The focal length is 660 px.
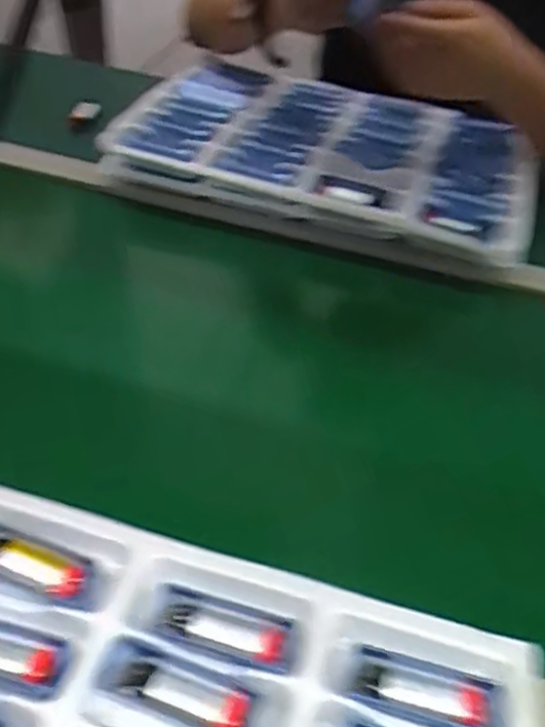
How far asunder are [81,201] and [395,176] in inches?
14.11

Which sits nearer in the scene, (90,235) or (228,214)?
(228,214)

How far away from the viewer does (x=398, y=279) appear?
71.2cm

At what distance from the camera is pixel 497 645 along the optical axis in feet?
1.201

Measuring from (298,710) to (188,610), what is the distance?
0.258 feet

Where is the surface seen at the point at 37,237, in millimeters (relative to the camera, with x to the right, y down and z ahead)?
(-300, -160, 853)

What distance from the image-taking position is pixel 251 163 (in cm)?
71.4

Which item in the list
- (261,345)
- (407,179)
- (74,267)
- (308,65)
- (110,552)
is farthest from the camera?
(308,65)

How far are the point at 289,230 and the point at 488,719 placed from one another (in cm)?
50.6

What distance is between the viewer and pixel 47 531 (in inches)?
15.59

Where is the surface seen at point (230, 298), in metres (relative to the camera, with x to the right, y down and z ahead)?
(-0.049, -0.076, 0.773)

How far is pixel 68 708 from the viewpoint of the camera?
32.5cm

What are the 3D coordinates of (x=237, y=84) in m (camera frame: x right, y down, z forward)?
(-0.043, -0.347, 0.830)

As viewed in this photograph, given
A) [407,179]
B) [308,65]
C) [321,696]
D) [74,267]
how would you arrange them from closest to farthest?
[321,696] → [407,179] → [74,267] → [308,65]

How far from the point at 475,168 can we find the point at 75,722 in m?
0.656

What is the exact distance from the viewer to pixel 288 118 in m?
0.784

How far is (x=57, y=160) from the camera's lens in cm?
76.4

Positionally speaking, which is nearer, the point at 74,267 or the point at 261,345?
the point at 261,345

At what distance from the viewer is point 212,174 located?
696 millimetres

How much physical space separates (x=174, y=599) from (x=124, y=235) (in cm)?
53.0

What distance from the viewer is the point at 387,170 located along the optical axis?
0.720m

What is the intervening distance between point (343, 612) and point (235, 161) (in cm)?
49.3
